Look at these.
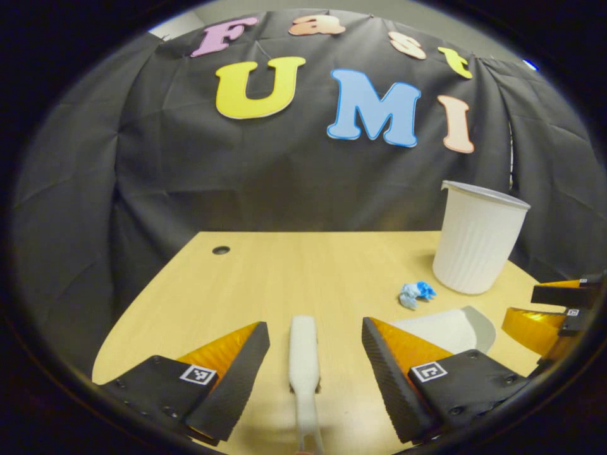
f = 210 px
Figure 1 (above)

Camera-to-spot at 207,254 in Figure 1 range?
59.8 centimetres

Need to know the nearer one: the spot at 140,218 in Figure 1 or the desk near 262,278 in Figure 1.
the desk near 262,278 in Figure 1

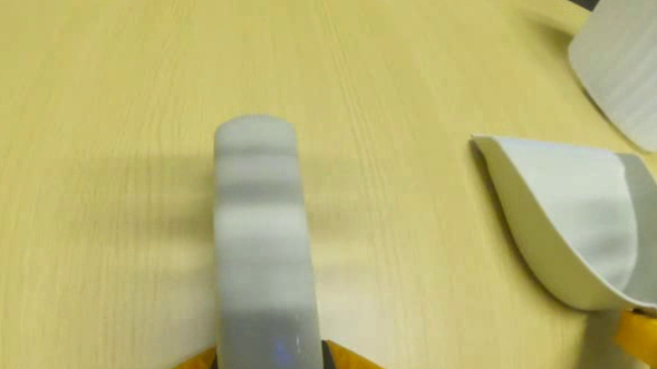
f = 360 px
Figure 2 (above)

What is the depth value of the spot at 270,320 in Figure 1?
35.1 centimetres

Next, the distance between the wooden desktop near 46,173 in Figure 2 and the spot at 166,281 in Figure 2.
11.3 centimetres

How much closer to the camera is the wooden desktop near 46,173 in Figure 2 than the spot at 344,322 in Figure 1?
17.9 centimetres

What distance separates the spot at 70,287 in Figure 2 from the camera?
14.2 centimetres

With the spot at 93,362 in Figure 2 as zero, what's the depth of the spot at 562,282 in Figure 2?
5.5 centimetres

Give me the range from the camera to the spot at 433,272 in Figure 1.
48.0 centimetres

